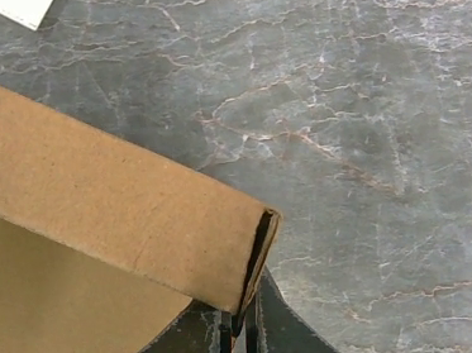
| the plain brown cardboard paper box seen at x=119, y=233 z-depth | 0.11 meters. |
